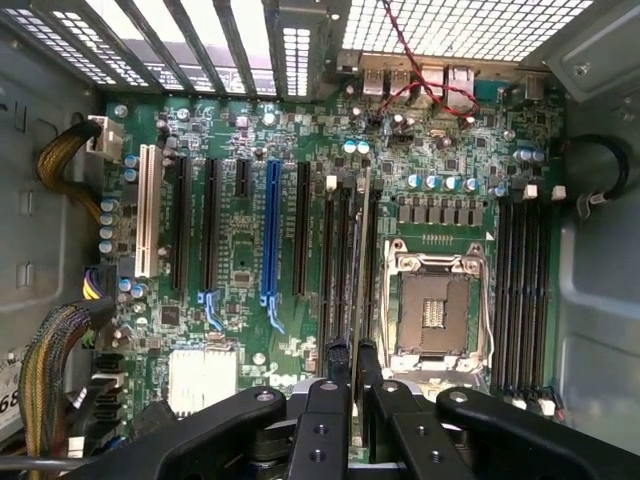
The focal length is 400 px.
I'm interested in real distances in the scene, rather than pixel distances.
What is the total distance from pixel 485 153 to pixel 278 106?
5.95 inches

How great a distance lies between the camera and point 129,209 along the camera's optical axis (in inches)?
10.54

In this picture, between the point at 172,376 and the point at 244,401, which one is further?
the point at 172,376

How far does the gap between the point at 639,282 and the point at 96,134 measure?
0.316 m

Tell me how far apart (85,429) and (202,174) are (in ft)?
0.563

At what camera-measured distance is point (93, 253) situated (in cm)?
27.0

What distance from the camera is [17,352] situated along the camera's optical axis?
20.5cm

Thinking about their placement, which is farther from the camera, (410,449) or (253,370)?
(253,370)

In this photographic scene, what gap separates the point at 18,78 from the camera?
0.642 feet

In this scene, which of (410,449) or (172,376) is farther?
(172,376)

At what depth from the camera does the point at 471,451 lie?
0.322 ft

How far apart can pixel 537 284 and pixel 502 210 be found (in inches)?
2.36

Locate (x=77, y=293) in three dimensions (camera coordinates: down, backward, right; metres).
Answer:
(0.032, -0.253, -0.157)

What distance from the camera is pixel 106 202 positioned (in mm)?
258

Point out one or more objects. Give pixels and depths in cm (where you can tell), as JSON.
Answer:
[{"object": "ram", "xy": [359, 264]}, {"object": "open processor socket", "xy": [432, 311], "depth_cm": 27.8}]

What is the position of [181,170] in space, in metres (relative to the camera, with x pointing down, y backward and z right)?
(-0.049, -0.260, -0.091)

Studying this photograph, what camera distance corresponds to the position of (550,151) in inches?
11.18

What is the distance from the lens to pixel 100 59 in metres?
0.218
